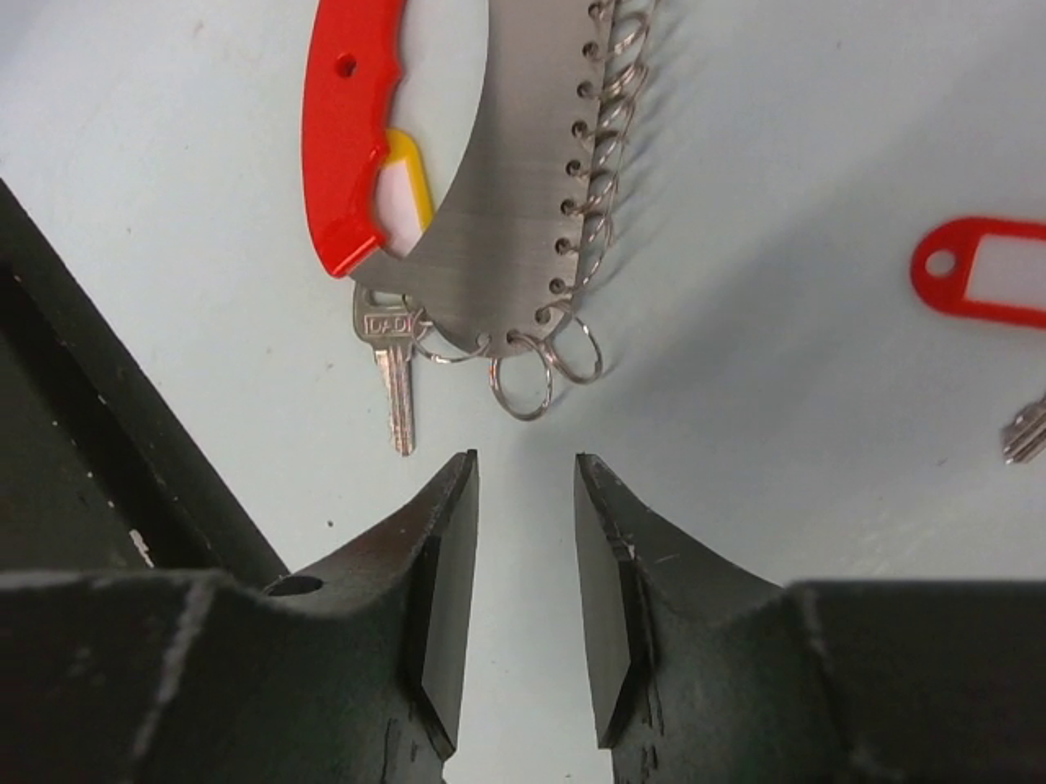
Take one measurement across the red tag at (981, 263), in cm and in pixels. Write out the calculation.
Physical size ≈ 2.2 cm
Opposite edges: (976, 317), (986, 218)
Size in the image = √((986 - 976)² + (317 - 218)²) = 100 px
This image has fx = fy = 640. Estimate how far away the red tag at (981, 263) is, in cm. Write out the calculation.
Depth = focal length · physical size / size in the image = 640 · 2.2 / 100 = 14.1 cm
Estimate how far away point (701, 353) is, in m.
0.16
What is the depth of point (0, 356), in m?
0.23
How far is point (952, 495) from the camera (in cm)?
14.5
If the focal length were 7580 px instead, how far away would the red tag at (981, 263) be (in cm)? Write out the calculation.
Depth = focal length · physical size / size in the image = 7580 · 2.2 / 100 = 166.8 cm
